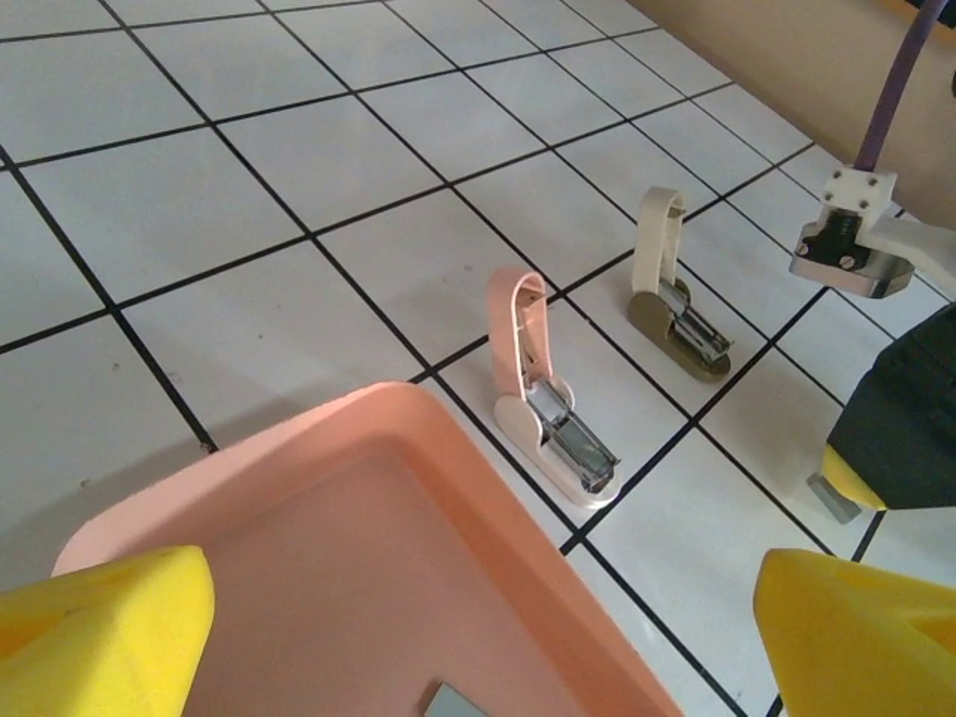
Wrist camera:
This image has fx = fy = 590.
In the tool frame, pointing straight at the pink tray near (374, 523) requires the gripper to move down.
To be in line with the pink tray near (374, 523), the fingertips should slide 0.042 m to the left.
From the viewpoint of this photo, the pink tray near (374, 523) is 0.231 m away.
